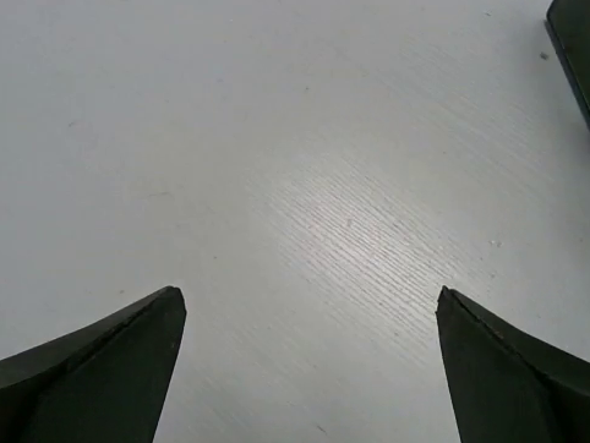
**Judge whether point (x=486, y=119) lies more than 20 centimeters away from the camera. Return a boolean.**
True

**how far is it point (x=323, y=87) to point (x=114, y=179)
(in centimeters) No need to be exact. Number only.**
18

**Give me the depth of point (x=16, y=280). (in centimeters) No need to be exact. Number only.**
37

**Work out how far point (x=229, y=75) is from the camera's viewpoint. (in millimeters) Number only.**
392

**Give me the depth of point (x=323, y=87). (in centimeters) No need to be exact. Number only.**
38

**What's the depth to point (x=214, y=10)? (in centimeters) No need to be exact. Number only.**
41

